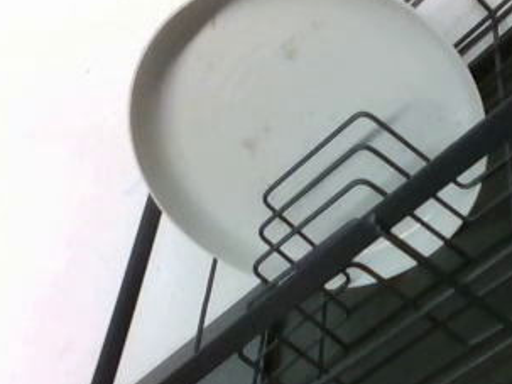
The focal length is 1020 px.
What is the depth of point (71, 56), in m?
0.69
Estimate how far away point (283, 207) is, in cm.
56.6
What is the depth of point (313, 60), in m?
0.52
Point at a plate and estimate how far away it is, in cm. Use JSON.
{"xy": [281, 61], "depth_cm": 52.2}
